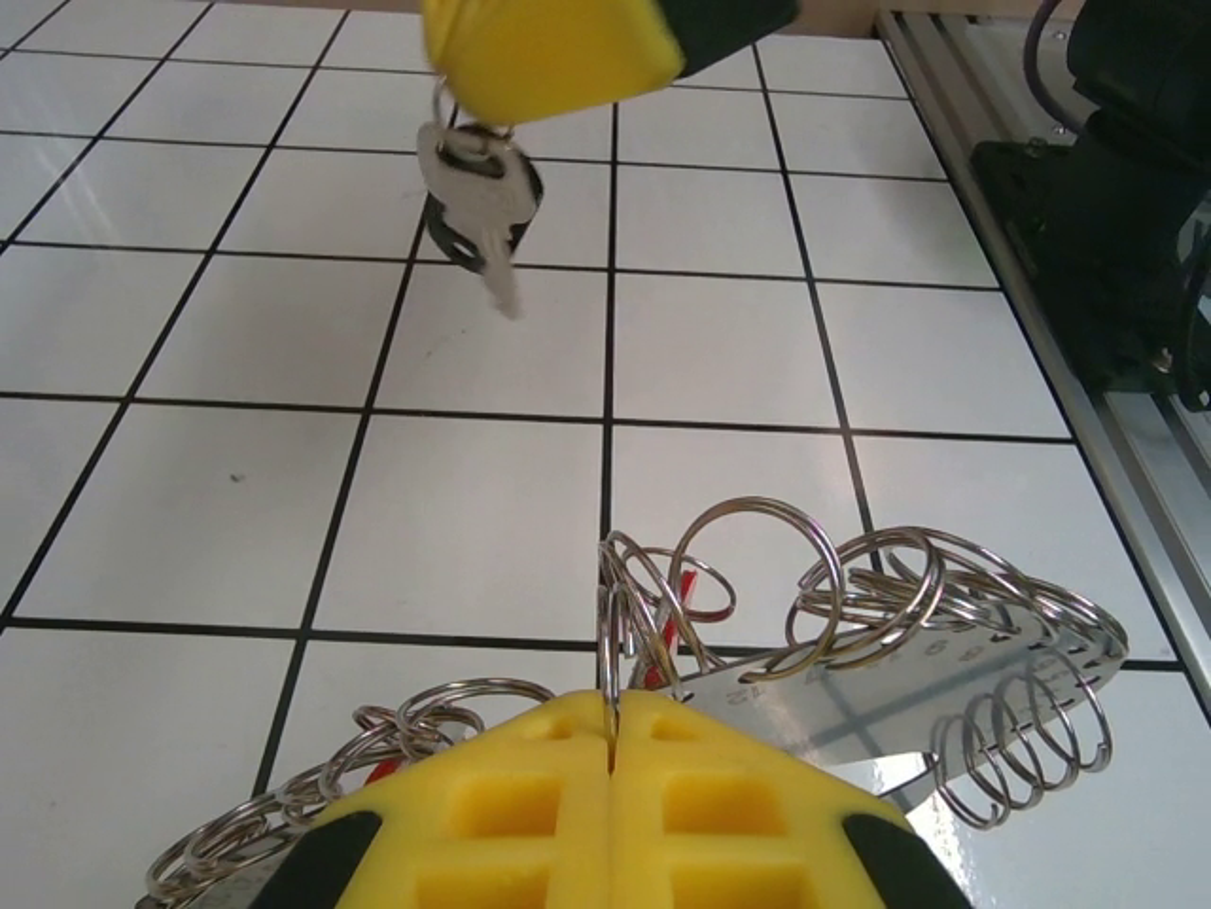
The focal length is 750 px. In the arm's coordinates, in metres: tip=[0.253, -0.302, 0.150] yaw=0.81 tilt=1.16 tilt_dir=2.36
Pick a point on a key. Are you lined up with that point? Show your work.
Key: pixel (485, 188)
Going straight down, the gripper lands: below the image
Gap right in the image: about -0.024 m
Gap up in the image: about 0.100 m
Image right, in the arm's axes = (cos(yaw), sin(yaw)) = (cos(0.81), sin(0.81)) = (0.689, 0.724)
Image up, in the arm's axes = (-sin(yaw), cos(yaw)) = (-0.724, 0.689)
Move = gap right * image right + gap up * image up = -0.024 * (0.689, 0.724) + 0.100 * (-0.724, 0.689) = (-0.089, 0.052) m
Target = tip + move = (0.253, -0.302) + (-0.089, 0.052) = (0.164, -0.250) m
Length of the move = sqrt((-0.089)^2 + 0.052^2) = 0.103 m
Lined up (within 0.02 m)? 0.103 >= 0.02, so no
